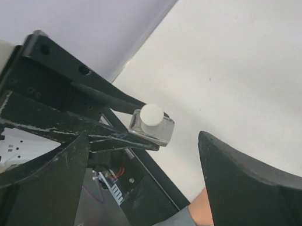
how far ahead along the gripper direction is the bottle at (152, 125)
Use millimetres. 16 mm.
